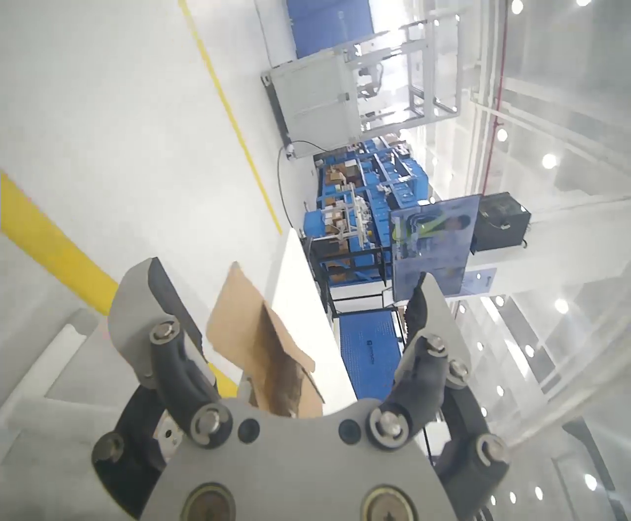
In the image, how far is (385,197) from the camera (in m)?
4.123

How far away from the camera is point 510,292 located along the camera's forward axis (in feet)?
11.475

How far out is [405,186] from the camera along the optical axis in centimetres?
415.9

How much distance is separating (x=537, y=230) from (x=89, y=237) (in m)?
4.923

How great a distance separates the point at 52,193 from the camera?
1.867 feet

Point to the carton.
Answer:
(256, 340)

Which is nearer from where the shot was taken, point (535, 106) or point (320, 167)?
point (535, 106)

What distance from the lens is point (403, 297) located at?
306.5 cm

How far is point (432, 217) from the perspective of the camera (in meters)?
2.201

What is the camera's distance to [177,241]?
98.3 centimetres

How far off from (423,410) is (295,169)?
353.7 cm

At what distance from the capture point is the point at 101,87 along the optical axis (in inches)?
28.36

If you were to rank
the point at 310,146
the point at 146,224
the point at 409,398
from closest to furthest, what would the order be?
the point at 409,398
the point at 146,224
the point at 310,146

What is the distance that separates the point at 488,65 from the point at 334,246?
4.894 m

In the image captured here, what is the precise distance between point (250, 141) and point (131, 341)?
7.006ft

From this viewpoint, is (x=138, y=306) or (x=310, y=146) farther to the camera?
(x=310, y=146)

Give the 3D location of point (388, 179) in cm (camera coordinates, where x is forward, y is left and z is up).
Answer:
(440.1, -163.0, 160.4)

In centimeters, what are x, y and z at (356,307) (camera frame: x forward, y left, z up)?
(430.8, -99.5, -76.5)
